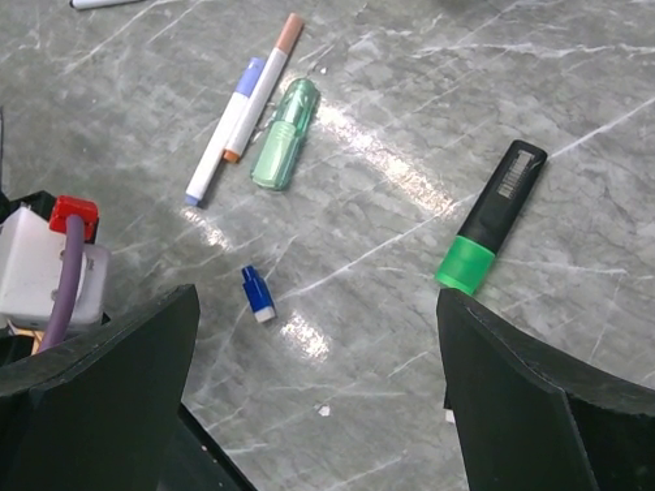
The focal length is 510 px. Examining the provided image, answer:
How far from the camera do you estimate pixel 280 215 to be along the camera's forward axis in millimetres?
376

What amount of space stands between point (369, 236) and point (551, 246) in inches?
4.63

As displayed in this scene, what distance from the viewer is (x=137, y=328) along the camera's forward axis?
0.11 metres

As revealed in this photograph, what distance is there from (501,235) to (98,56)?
1.229 feet

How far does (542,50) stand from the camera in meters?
0.34

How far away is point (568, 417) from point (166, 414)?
0.303 ft

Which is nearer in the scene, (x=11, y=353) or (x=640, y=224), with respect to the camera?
(x=11, y=353)

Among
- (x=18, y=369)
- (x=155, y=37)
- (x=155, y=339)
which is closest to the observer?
(x=18, y=369)

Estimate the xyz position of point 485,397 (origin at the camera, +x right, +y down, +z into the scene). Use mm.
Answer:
(31, 30, 101)

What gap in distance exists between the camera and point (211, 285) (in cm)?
38.4

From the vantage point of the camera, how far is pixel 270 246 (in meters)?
0.38

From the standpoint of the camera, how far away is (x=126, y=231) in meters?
0.41

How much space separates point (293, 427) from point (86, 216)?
0.20m

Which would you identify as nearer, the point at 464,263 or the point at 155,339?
the point at 155,339

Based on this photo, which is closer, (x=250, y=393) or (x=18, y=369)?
(x=18, y=369)

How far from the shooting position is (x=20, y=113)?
0.47 metres

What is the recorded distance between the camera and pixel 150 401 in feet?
0.37

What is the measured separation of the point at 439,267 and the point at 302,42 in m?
0.20

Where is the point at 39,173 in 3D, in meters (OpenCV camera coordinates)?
(-0.253, -0.063, 0.448)

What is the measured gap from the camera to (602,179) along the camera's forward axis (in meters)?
0.32

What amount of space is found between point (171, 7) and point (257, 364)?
30.8 centimetres

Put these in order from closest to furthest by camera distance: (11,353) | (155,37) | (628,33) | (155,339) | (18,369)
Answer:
(18,369)
(155,339)
(11,353)
(628,33)
(155,37)

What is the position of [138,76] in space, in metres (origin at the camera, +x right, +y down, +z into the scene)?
(-0.161, -0.144, 0.432)
